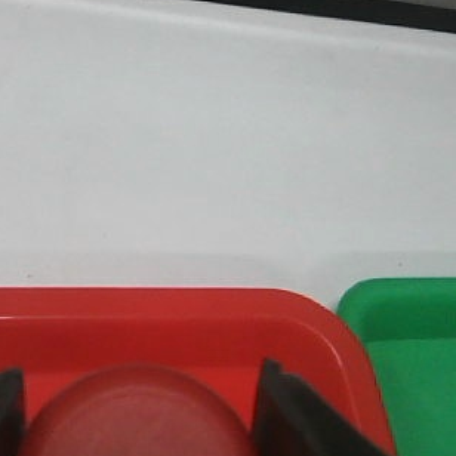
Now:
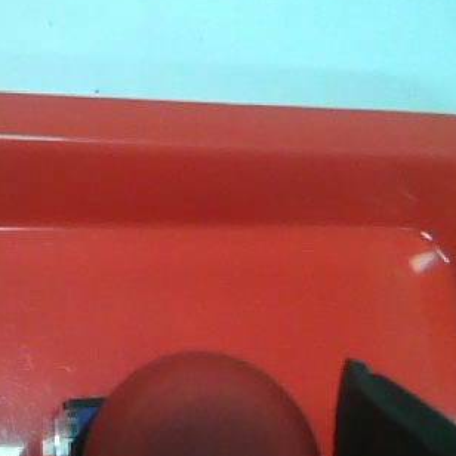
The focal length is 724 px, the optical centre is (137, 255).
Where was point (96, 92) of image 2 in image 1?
[29, 277]
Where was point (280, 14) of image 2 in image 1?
[162, 215]
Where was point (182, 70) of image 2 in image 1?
[91, 258]
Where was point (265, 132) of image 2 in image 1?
[144, 306]
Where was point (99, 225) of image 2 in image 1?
[31, 375]
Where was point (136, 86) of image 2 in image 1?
[58, 271]
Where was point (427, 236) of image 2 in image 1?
hidden
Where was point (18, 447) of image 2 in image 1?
out of view
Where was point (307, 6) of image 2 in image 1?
[181, 208]
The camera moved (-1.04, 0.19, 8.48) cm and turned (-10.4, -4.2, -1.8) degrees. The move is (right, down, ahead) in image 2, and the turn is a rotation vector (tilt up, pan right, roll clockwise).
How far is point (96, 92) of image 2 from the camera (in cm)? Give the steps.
Same point in image 1: (29, 277)
Lens distortion: small
Without the rotation = (29, 277) rotated by (10.4, 4.2, 1.8) degrees = (83, 142)
Disparity in y = 142 - 92 = 50 px
Pixels from centre = 142 - 255 = -113 px
Depth = (focal length × move down - pixels from centre × move ahead) / disparity = (724 × 0.19 - (-113) × 8.48) / 50 = (137.56 - (-958.24)) / 50 = 1095.8 / 50 = 21.9 cm
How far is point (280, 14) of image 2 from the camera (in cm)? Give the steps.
Same point in image 1: (162, 215)
Lens distortion: small
Without the rotation = (162, 215) rotated by (10.4, 4.2, 1.8) degrees = (220, 81)
Disparity in y = 81 - 14 = 67 px
Pixels from centre = 81 - 255 = -174 px
Depth = (focal length × move down - pixels from centre × move ahead) / disparity = (724 × 0.19 - (-174) × 8.48) / 67 = (137.56 - (-1475.52)) / 67 = 1613.08 / 67 = 24.1 cm
